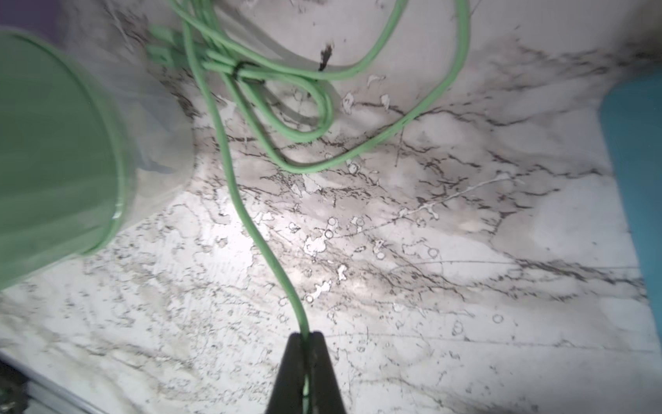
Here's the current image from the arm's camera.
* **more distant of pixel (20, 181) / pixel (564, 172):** pixel (564, 172)
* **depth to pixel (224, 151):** 5.3in
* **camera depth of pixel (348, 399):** 7.9in
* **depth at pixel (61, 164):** 3.0in
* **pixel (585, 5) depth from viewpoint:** 4.6in
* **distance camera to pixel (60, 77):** 3.3in
